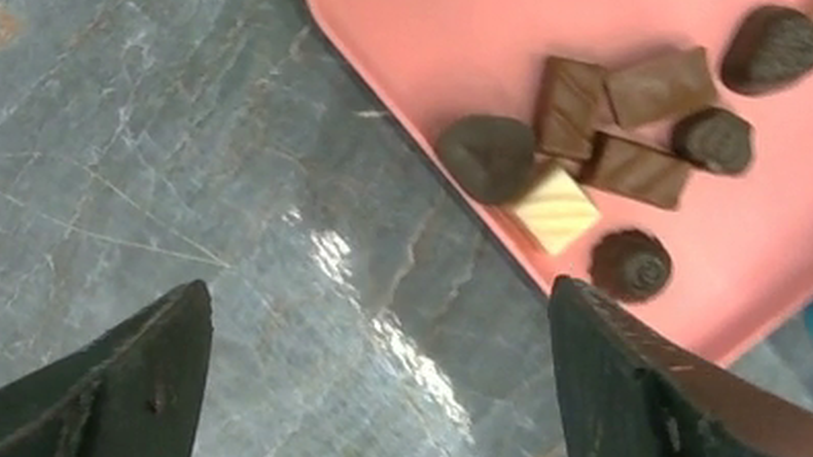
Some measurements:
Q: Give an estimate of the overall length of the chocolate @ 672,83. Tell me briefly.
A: Somewhere around 1.4 inches.
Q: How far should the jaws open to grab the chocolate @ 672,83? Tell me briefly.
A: Roughly 0.8 inches.
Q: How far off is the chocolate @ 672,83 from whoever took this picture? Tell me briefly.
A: I'd say 11.0 inches.
